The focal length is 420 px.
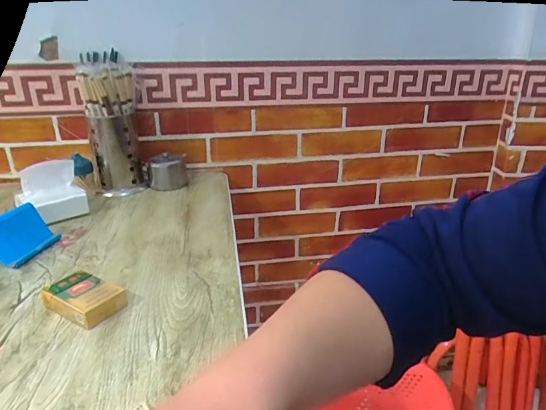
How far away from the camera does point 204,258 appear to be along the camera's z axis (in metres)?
0.602

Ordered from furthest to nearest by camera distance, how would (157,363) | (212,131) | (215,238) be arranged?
(212,131) → (215,238) → (157,363)

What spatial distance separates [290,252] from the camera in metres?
1.158

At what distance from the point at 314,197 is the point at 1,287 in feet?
2.404

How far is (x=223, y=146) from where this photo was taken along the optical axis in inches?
38.18

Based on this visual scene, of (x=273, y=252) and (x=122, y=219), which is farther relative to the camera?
(x=273, y=252)

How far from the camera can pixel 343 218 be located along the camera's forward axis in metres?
1.147

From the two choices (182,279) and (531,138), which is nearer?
(182,279)

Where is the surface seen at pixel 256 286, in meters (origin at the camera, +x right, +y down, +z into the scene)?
(-0.046, 0.231, 1.176)

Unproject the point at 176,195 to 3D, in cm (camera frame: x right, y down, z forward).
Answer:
(-19.7, -1.8, 85.1)

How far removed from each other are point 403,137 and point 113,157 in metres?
0.693

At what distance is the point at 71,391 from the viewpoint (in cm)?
38.1

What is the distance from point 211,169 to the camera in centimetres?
100.0

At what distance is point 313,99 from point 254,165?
0.210 meters

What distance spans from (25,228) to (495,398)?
973 millimetres

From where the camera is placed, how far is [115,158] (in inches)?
33.43

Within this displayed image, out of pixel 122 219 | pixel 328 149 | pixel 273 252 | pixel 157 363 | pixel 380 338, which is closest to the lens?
pixel 380 338

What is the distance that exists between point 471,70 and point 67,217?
0.952 m

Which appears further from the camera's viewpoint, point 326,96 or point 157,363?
point 326,96

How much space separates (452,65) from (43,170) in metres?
0.889

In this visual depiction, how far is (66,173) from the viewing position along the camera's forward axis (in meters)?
0.752

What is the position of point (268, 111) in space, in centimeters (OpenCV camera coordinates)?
(-1.0, -21.0, 93.3)

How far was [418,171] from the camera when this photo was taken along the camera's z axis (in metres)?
1.115
